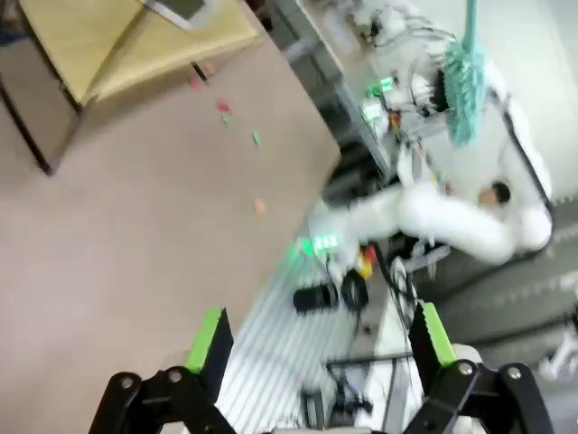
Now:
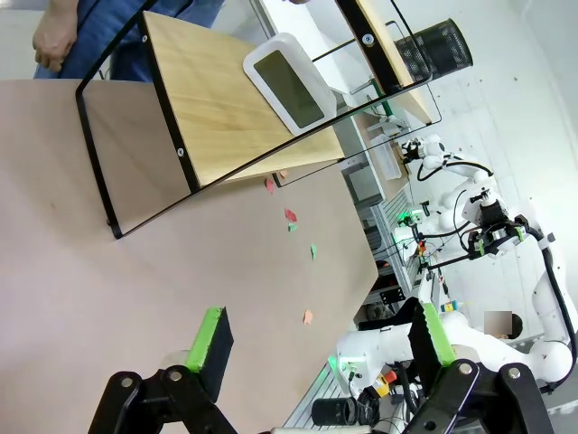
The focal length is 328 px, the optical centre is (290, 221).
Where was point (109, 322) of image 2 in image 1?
[53, 251]
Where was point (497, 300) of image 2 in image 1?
[483, 171]
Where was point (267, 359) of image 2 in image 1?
[219, 253]
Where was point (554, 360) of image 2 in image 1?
[531, 228]
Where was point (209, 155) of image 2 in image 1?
[87, 75]
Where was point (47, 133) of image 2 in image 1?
out of view
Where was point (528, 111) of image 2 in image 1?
out of view
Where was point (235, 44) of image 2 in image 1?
out of view
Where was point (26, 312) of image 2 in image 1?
out of view
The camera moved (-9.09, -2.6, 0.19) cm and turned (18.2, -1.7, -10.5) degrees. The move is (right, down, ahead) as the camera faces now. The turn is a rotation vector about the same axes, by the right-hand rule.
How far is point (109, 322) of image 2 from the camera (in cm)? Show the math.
Same point in image 1: (53, 251)
Lens distortion: too large to triangulate
Depth by eye ≈ 31.4 cm
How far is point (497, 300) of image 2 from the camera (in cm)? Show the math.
Same point in image 1: (483, 171)
Lens distortion: too large to triangulate
Depth by eye ≈ 332.9 cm
